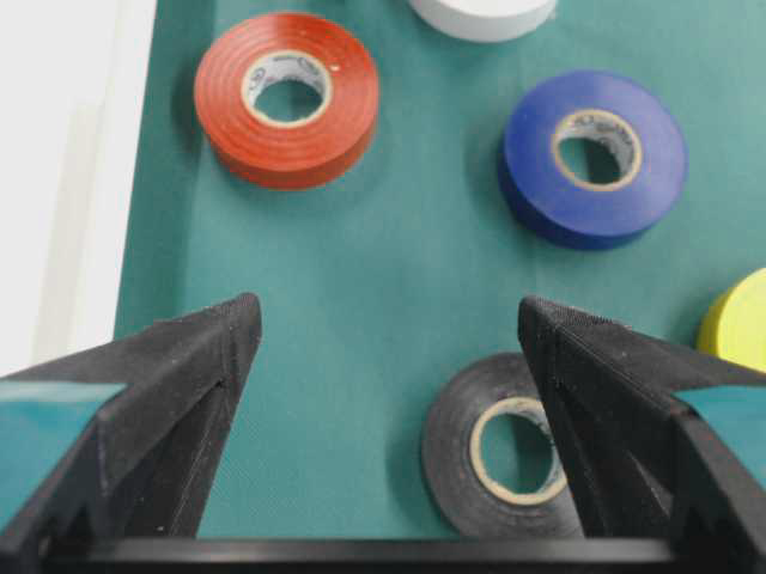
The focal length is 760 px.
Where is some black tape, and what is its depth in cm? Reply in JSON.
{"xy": [500, 377], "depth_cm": 27.5}
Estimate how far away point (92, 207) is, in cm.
30.3
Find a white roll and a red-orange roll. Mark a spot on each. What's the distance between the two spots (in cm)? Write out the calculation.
White roll: pixel (474, 20), depth ≈ 32.7 cm
Red-orange roll: pixel (299, 154), depth ≈ 29.8 cm
Gap in the image plane ≈ 9.6 cm
Depth gap = 32.7 − 29.8 = 2.9 cm
Total distance = √(gap in the image plane² + depth gap²) = √(9.6² + 2.9²) = 10.0 cm
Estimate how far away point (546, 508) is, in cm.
26.0
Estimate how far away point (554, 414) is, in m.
0.142
